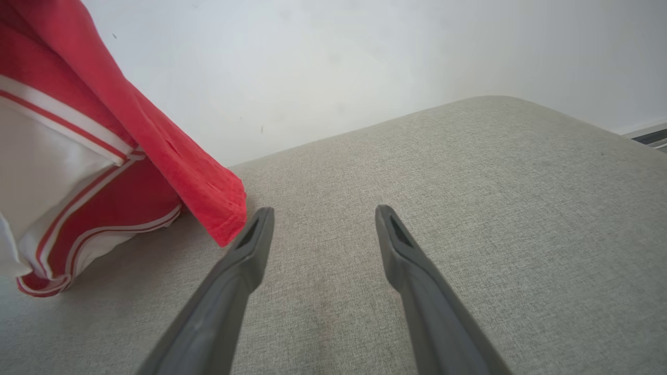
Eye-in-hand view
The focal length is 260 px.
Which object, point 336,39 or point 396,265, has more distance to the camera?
point 336,39
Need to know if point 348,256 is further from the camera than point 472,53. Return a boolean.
False
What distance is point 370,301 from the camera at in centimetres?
16.1
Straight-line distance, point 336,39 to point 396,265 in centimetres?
47.4
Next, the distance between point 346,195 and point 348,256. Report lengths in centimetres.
7.2
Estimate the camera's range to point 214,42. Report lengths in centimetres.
43.7
